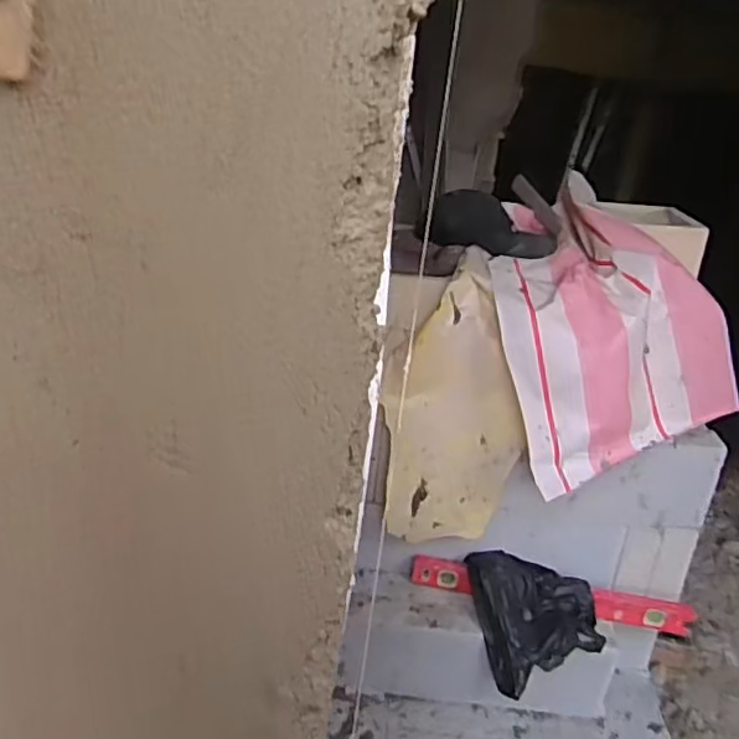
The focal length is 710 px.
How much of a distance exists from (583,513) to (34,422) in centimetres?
129.5

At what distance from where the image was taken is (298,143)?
1.124 ft

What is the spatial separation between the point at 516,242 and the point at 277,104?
106.5 cm

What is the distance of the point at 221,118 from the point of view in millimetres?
340

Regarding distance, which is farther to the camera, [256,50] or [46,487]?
[46,487]

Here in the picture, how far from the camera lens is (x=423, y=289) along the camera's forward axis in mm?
1268

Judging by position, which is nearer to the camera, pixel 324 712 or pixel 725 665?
pixel 324 712

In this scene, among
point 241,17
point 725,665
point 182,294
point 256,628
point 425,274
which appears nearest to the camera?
point 241,17

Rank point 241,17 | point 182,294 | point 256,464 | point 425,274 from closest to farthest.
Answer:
point 241,17
point 182,294
point 256,464
point 425,274

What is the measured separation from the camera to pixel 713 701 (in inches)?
81.81

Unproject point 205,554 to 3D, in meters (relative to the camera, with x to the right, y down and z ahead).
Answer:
(-0.105, 0.119, 0.455)

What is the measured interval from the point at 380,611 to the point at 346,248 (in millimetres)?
1230

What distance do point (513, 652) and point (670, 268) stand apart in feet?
2.580

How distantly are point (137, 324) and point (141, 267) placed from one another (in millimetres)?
33

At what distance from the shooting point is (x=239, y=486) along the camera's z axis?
0.425 m

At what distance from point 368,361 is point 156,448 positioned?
137mm

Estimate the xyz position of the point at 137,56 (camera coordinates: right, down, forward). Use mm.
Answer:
(-109, -146, 331)

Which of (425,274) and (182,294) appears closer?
(182,294)

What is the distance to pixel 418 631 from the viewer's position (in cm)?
147.0

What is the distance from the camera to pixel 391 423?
1356 millimetres

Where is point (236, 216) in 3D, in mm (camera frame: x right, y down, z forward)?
(-67, -77, 358)

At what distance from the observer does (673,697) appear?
2114 mm

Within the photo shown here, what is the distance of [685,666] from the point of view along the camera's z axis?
2.185m
